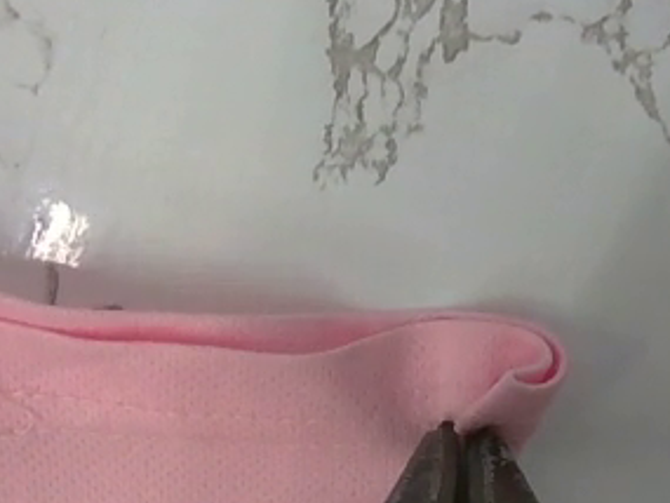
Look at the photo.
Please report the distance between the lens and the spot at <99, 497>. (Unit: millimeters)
Roughly 155 millimeters from the viewpoint.
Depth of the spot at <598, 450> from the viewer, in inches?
It's about 5.8 inches away.
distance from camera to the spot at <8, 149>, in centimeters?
I'd say 15.6 centimeters.
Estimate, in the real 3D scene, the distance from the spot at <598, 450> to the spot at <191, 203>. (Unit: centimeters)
My estimate is 7.8 centimeters.
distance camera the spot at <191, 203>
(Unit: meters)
Looks like 0.153 meters.
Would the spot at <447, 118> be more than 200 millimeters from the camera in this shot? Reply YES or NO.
NO
